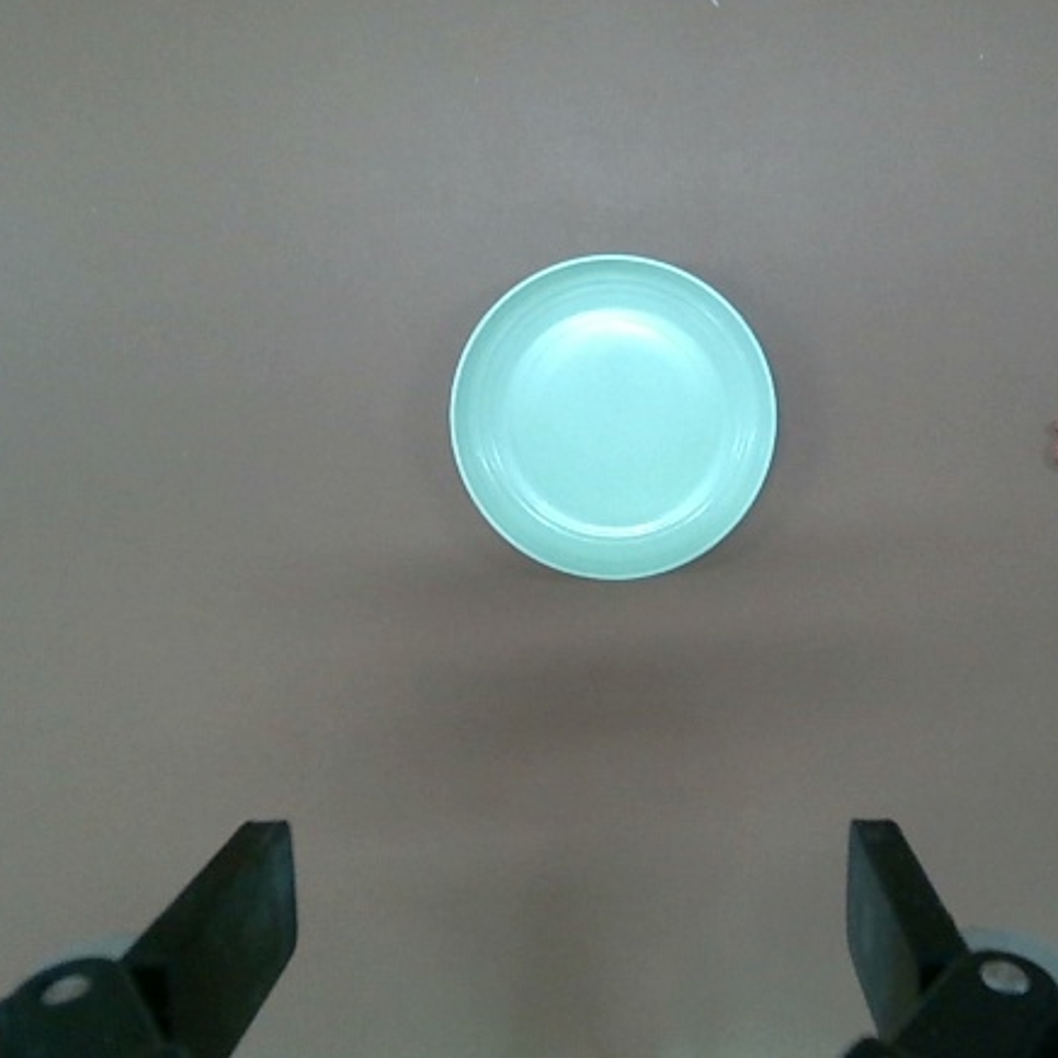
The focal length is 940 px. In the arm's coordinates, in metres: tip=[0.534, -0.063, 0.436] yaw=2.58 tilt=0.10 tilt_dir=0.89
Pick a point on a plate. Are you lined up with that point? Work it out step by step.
Plate: pixel (612, 413)
Going straight down, the gripper lands at: (625, 456)
Error right in the picture: about -0.008 m
Error up in the picture: about 0.027 m
Picture right, in the arm's axes = (cos(yaw), sin(yaw)) = (cos(2.58), sin(2.58)) = (-0.846, 0.533)
Picture up, in the arm's axes = (-sin(yaw), cos(yaw)) = (-0.533, -0.846)
Move = error right * picture right + error up * picture up = -0.008 * (-0.846, 0.533) + 0.027 * (-0.533, -0.846) = (-0.008, -0.027) m
New position = tip + move = (0.534, -0.063) + (-0.008, -0.027) = (0.526, -0.090) m
Distance to move = sqrt((-0.008)^2 + (-0.027)^2) = 0.028 m
Lined up (within 0.02 m)? 0.028 >= 0.02, so no
